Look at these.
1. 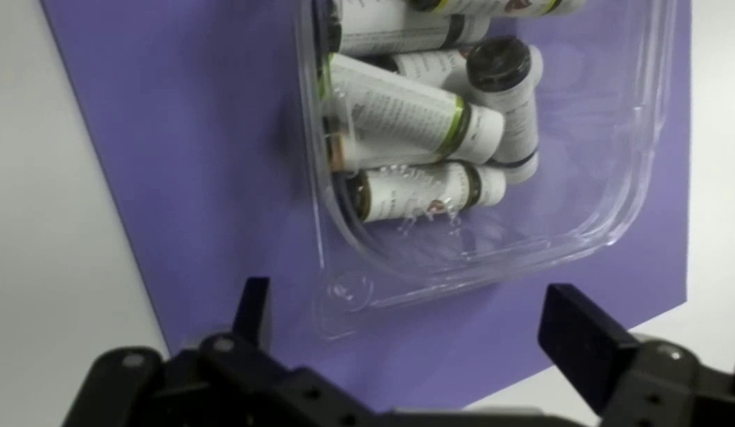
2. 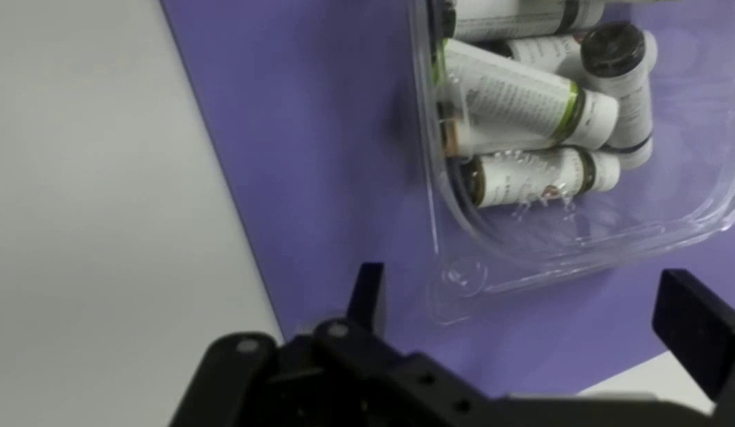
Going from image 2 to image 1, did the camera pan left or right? right
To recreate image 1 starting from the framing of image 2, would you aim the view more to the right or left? right
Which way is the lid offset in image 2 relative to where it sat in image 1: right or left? right
